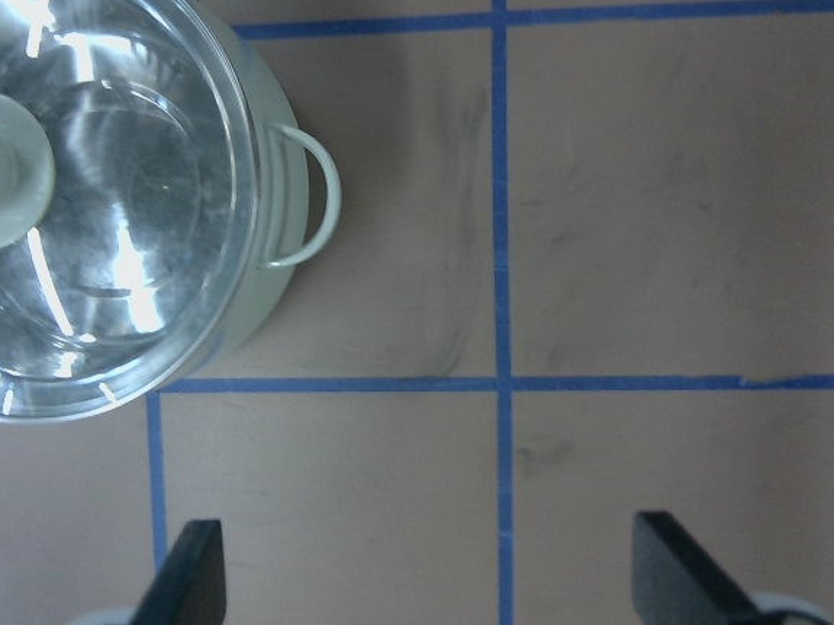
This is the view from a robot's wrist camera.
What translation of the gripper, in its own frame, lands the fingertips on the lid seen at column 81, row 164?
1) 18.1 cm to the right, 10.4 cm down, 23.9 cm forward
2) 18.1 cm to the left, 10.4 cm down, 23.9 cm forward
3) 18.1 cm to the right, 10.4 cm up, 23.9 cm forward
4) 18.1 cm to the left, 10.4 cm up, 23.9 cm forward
4
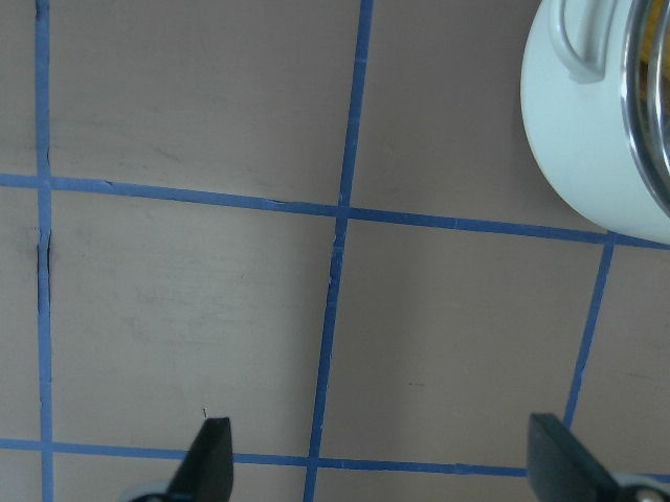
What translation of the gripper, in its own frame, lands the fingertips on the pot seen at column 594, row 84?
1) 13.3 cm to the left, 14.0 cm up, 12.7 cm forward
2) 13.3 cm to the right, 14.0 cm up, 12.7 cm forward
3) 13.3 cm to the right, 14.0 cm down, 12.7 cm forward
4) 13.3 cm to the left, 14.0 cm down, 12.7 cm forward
2
